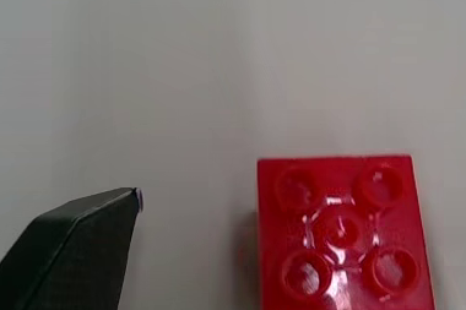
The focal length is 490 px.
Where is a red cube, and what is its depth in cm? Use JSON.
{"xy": [345, 238], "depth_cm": 9.6}
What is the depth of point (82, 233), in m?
0.072
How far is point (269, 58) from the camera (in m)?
0.149
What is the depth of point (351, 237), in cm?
9.6
